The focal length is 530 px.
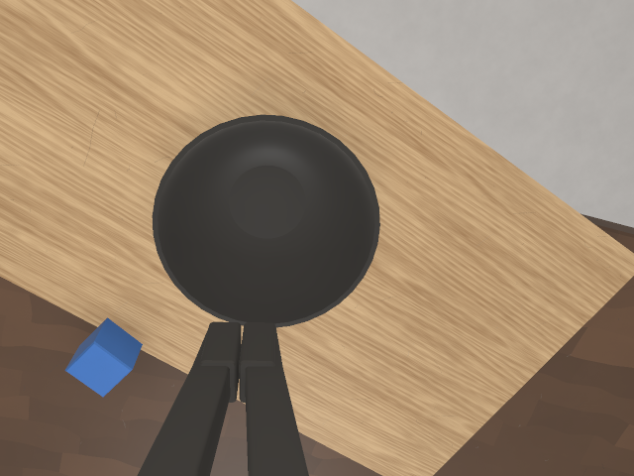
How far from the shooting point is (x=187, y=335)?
38.4cm

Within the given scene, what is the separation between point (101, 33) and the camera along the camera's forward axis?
0.996 ft

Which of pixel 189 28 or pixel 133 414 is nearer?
pixel 189 28

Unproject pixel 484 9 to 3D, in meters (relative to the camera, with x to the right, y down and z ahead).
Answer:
(0.319, -0.436, 1.033)

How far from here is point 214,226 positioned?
34.6cm

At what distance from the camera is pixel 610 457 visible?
0.461 m

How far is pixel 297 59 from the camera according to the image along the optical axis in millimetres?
319

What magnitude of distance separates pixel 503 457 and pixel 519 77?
847 mm

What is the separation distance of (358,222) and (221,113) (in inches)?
4.28

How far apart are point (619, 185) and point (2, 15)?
1227 millimetres

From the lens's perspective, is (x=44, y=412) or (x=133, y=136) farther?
(x=44, y=412)

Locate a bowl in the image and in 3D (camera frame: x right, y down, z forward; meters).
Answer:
(265, 220), at (-0.034, -0.012, 0.351)

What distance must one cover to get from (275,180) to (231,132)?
0.166 feet

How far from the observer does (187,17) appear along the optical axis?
30.5 centimetres

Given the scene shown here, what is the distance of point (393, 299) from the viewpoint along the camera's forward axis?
386 mm

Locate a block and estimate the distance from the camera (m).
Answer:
(104, 357), 0.348 m

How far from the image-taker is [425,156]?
0.348 meters

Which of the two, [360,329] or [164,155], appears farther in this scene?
[360,329]

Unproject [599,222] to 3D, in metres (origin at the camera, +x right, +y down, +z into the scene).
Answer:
(0.201, -0.011, 0.391)
